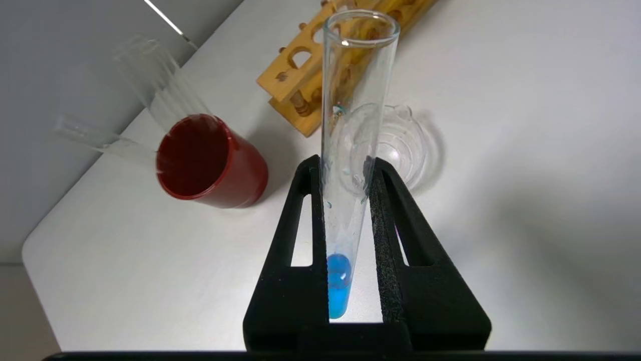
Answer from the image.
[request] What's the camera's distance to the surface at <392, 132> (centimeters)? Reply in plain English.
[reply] The surface at <392, 132> lies at roughly 33.4 centimeters from the camera.
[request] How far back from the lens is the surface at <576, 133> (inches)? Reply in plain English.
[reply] The camera sees the surface at <576, 133> at a depth of 11.2 inches.
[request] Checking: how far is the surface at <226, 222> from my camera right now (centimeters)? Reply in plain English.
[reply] Measured from the camera, the surface at <226, 222> is 37.1 centimeters away.
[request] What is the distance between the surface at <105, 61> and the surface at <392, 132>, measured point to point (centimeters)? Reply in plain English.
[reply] The straight-line distance between the surface at <105, 61> and the surface at <392, 132> is 34.9 centimeters.
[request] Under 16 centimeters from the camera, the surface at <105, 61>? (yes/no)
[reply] No
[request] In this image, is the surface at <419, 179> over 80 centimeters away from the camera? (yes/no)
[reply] No
